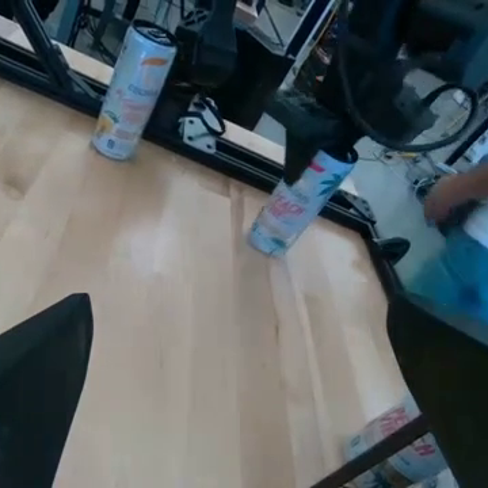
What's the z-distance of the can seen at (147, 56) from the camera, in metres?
about 0.472m
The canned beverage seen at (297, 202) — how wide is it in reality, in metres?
about 0.055m
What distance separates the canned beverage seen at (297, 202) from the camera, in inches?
about 20.0in
